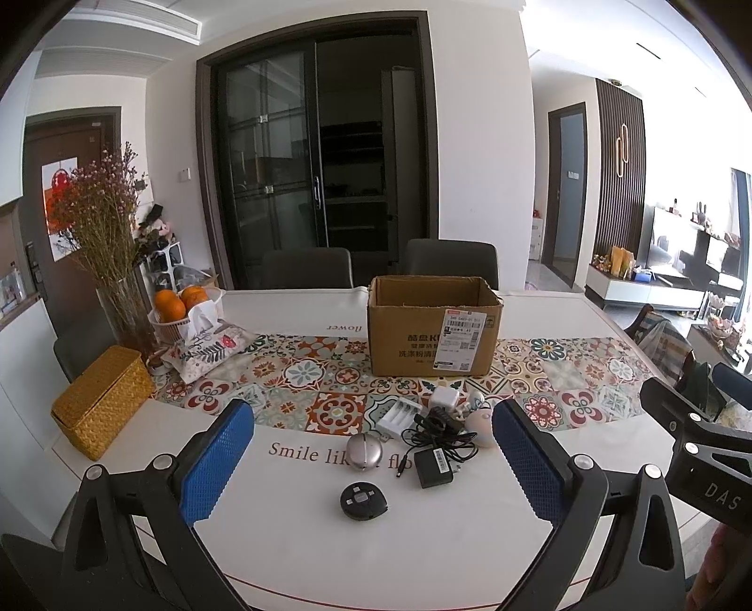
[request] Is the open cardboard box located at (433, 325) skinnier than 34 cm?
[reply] Yes.
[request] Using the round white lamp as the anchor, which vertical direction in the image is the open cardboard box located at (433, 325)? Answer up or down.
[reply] Up.
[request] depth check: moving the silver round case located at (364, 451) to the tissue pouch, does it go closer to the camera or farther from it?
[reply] Farther.
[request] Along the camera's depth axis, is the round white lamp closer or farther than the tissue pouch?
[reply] Closer.
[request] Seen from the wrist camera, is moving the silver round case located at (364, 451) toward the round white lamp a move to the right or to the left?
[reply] Right.
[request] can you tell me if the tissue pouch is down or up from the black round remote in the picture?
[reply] Up.
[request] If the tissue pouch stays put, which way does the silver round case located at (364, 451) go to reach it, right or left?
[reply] Left.
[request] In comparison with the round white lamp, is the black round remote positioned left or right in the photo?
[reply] Left.
